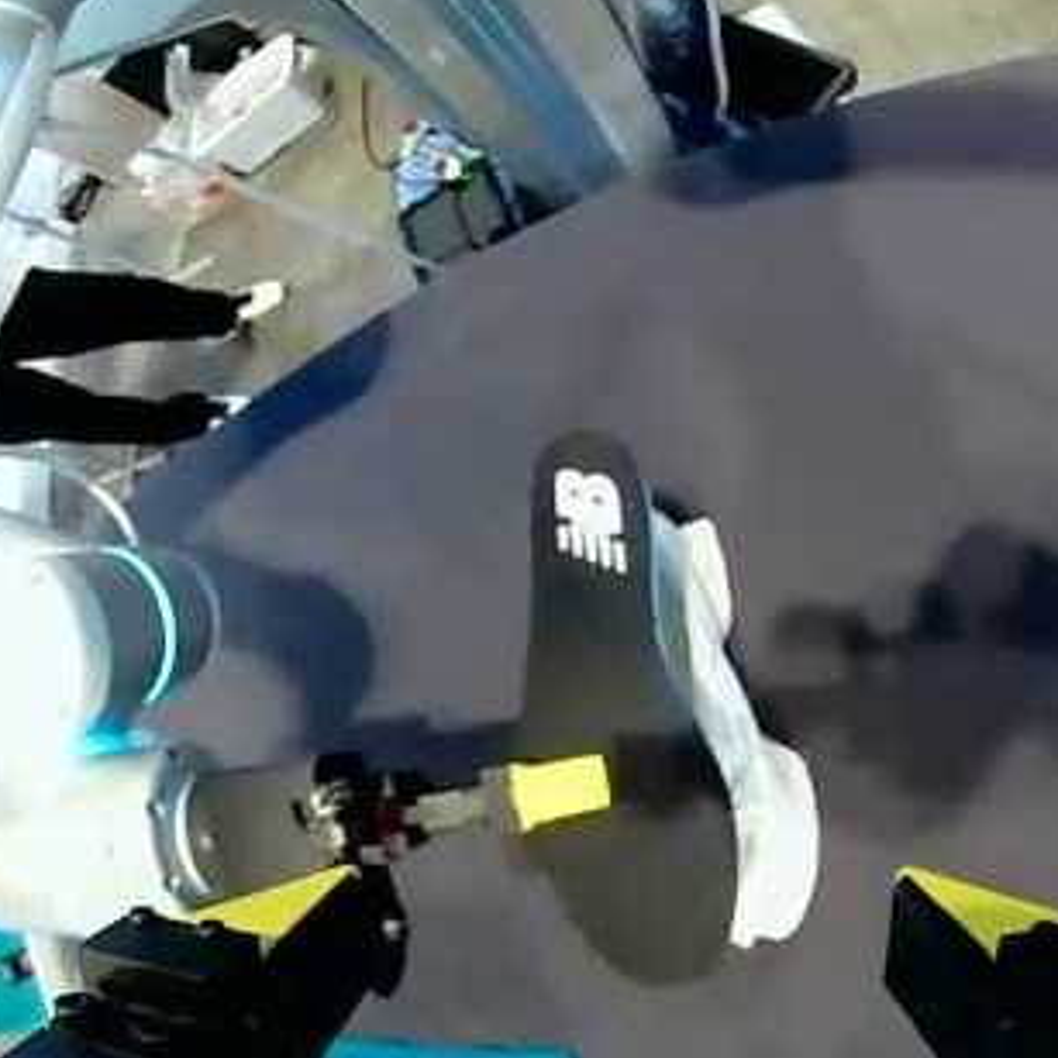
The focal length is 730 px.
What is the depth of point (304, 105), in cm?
160.4
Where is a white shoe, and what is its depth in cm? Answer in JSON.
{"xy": [770, 787], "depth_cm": 41.4}
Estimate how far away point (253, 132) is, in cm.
161.7
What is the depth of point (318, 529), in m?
0.605
